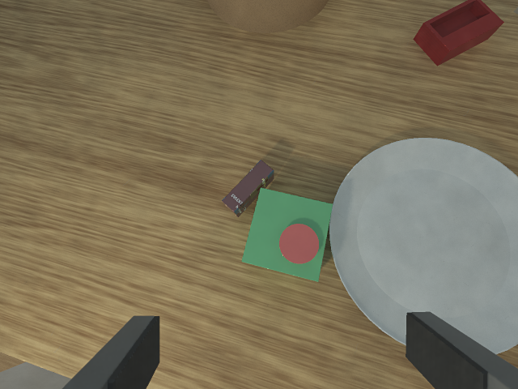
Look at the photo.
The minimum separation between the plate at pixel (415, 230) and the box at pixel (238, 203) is 3 in.
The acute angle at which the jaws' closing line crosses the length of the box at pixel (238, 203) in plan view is 47 degrees.
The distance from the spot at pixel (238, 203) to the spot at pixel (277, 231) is 2 in.
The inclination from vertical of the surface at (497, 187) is 69 degrees.
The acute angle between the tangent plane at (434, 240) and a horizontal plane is 0 degrees.
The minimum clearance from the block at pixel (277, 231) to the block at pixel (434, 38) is 11 in.
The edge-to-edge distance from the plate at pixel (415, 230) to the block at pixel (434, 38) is 5 in.
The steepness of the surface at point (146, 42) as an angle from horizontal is 0 degrees.
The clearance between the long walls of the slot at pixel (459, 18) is 1 in.
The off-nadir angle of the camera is 15 degrees.
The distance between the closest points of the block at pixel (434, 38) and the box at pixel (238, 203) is 12 in.
